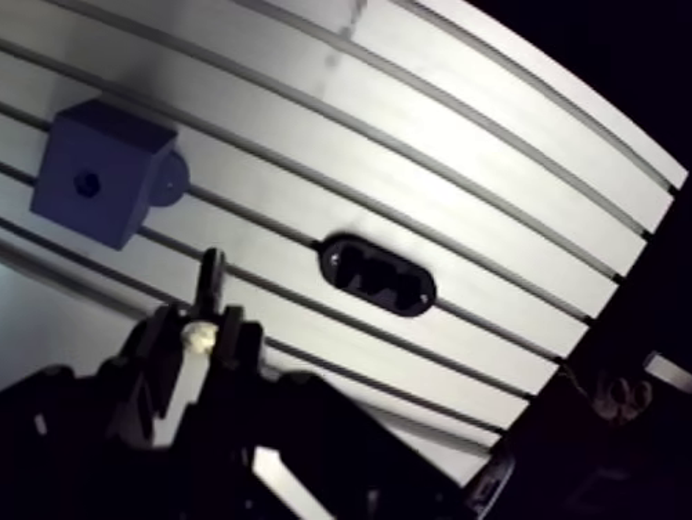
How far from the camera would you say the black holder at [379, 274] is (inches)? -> Roughly 16.7 in.
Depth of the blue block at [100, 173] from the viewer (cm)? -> About 32.2 cm.
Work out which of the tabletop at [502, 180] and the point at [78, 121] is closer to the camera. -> The nearer one is the point at [78, 121].
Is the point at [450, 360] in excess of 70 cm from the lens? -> Nope
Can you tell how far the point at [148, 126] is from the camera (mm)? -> Depth: 362 mm.
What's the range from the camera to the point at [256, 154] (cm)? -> Somewhere near 39.8 cm.
